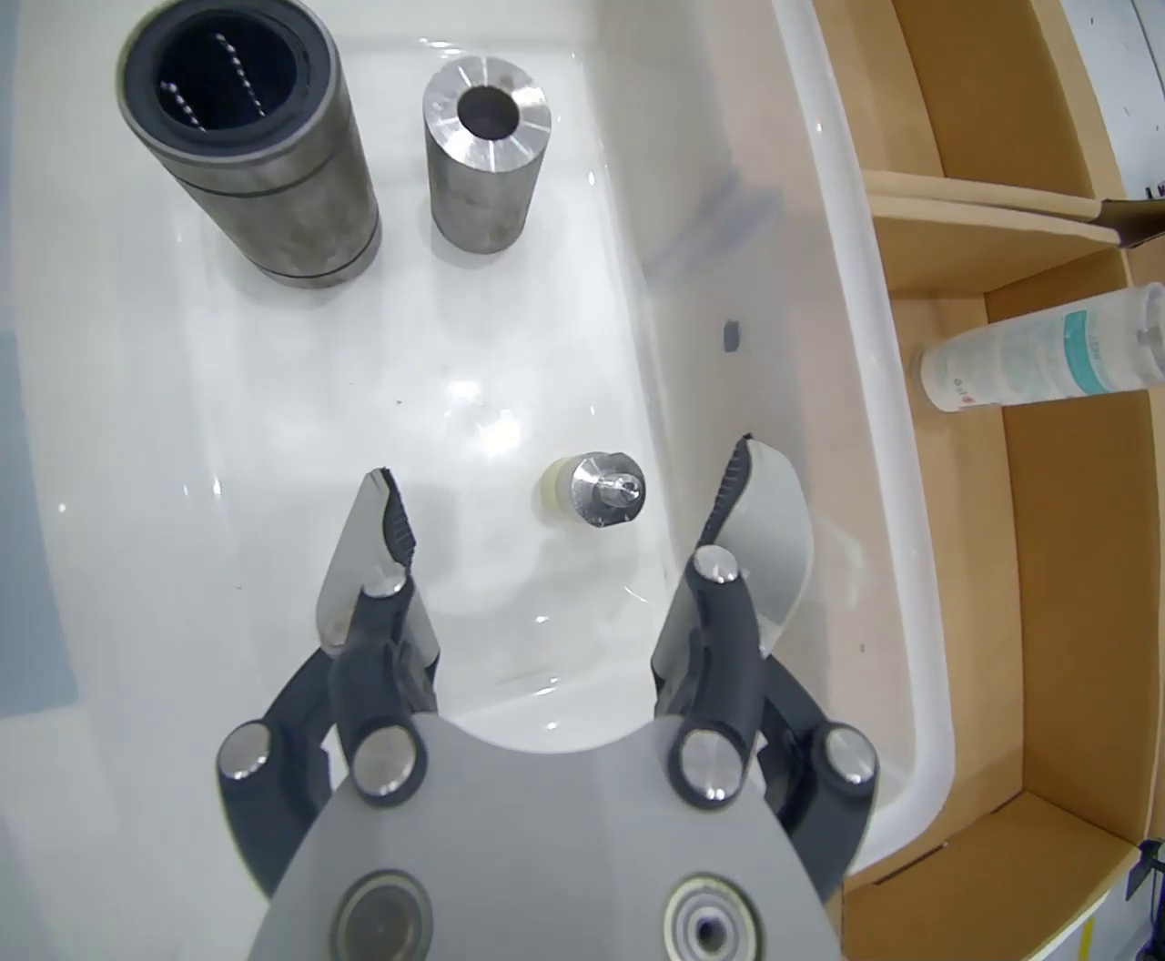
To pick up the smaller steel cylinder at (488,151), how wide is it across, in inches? 1.5 in.
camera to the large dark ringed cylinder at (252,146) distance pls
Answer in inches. 3.7 in.
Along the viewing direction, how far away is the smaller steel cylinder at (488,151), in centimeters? 12.7 cm.
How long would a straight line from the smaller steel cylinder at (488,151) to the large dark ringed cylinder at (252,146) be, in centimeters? 6.2 cm.
